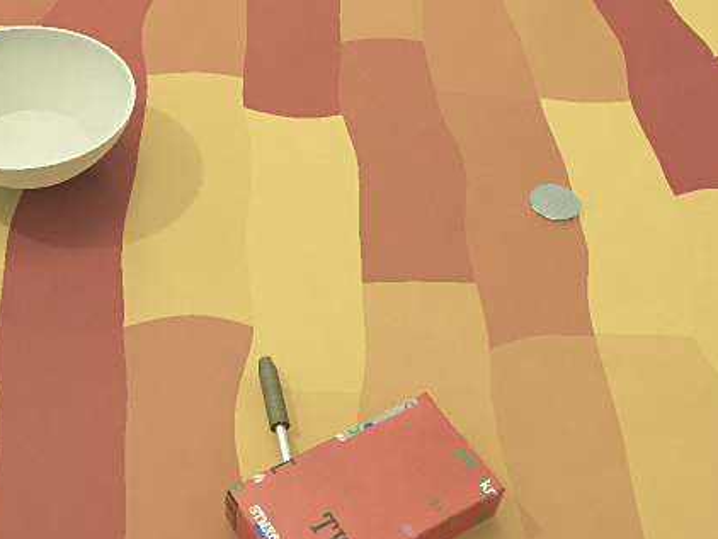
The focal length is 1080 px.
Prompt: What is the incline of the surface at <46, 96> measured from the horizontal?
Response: 46 degrees

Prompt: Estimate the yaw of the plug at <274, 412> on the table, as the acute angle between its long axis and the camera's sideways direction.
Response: 77 degrees

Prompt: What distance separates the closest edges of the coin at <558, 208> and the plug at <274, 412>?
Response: 6.4 inches

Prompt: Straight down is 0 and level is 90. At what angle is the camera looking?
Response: 43 degrees

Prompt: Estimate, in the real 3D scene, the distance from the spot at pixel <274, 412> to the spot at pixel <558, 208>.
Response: 7.5 inches

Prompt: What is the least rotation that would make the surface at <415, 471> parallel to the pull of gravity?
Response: 90 degrees

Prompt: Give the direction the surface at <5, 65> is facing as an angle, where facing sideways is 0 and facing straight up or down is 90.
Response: 34 degrees

